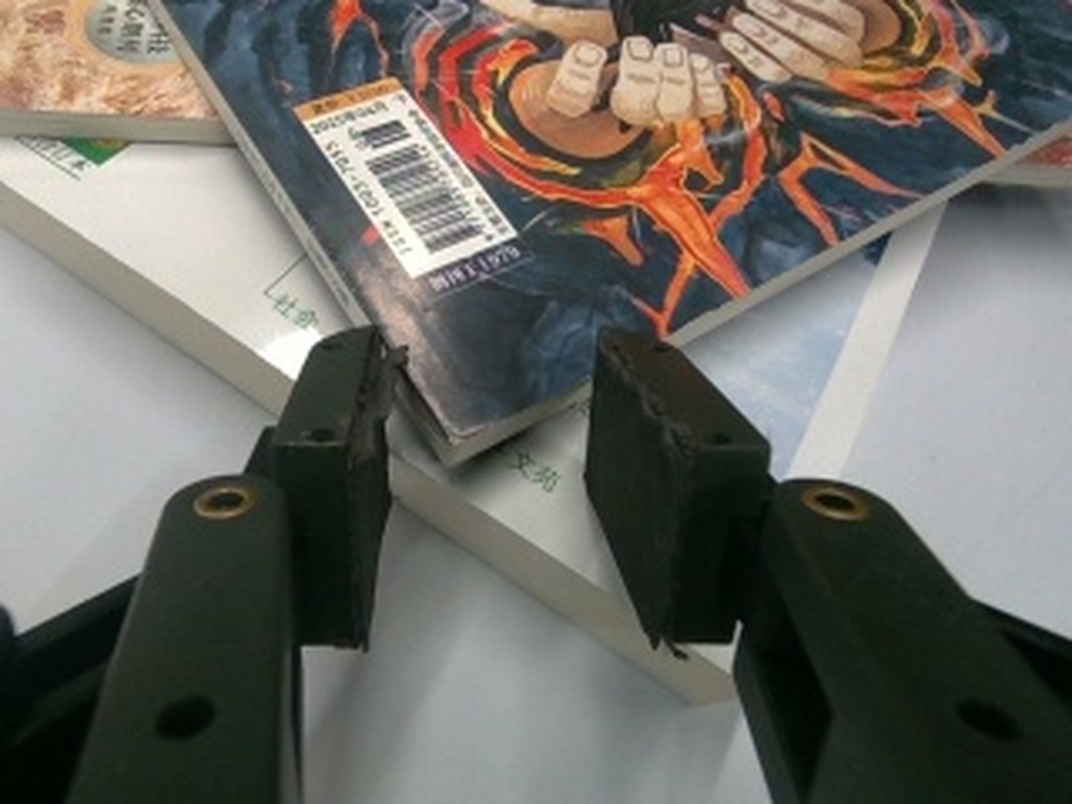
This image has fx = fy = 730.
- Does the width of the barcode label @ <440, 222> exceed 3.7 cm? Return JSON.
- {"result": false}
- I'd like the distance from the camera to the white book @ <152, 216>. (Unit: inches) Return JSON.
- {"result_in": 5}
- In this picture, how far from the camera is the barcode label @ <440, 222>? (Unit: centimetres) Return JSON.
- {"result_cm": 11}
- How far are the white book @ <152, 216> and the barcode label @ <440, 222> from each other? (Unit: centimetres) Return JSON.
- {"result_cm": 5}
